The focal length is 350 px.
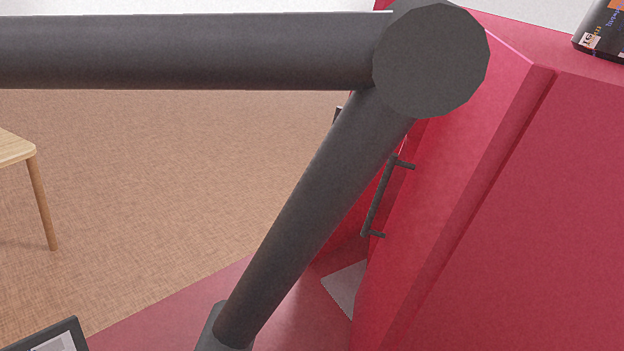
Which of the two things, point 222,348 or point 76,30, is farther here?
point 222,348

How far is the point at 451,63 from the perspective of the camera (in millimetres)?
192

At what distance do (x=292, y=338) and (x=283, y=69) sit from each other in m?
0.46

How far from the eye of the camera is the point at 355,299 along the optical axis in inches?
24.61

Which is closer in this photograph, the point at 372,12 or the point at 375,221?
the point at 372,12

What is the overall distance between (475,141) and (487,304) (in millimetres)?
146

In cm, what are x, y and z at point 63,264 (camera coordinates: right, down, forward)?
(-93.8, 33.6, 133.4)

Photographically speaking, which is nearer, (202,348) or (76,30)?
(76,30)

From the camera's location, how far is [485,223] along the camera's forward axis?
0.27 metres

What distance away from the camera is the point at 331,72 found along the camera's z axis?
8.34 inches

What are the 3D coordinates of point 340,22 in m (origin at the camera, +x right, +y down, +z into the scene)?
(0.017, -0.089, 0.206)

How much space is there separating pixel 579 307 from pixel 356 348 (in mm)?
289

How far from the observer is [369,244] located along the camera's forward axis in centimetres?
75.5

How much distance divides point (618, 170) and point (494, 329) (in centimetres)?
17.2

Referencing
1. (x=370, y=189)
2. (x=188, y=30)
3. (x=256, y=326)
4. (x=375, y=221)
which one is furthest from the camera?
(x=375, y=221)

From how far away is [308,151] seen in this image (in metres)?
2.46

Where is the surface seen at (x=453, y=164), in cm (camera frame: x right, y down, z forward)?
(12.2, -1.0, 30.5)

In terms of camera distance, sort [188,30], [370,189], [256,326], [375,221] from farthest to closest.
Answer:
[375,221], [370,189], [256,326], [188,30]

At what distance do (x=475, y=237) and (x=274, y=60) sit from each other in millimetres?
201

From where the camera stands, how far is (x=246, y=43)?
20.8cm

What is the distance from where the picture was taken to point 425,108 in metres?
0.21

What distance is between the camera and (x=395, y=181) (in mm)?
738

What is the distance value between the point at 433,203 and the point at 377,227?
0.49 meters
